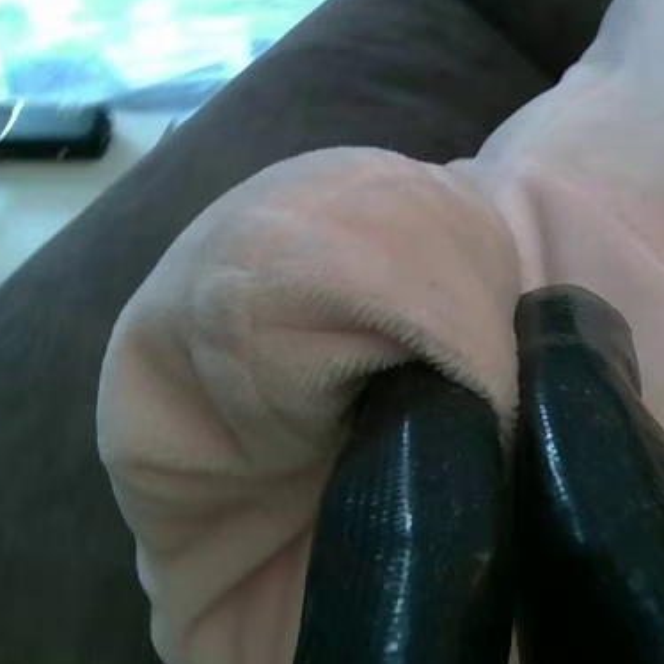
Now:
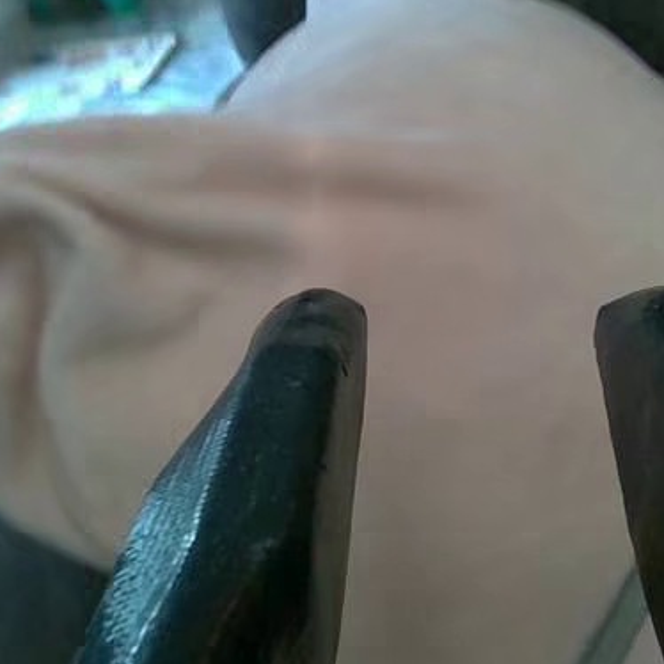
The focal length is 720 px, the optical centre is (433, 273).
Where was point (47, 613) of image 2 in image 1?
[70, 429]
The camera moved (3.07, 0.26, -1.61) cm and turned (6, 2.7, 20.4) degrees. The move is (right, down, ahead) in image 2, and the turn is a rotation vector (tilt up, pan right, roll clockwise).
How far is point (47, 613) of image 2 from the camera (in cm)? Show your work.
Match in image 1: (70, 429)
Lens distortion: small
With the camera's turn undone = (70, 429) rotated by (-6, -2.7, -20.4) degrees = (109, 645)
Shift in x = 109 - 47 = 62 px
Pixels from centre = 109 - 433 = -324 px
Depth = (focal length * move right - pixels from centre * move ahead) / shift = (720 * 3.07 - (-324) * (-1.61)) / 62 = (2210.4 - 521.64) / 62 = 1688.76 / 62 = 27.2 cm
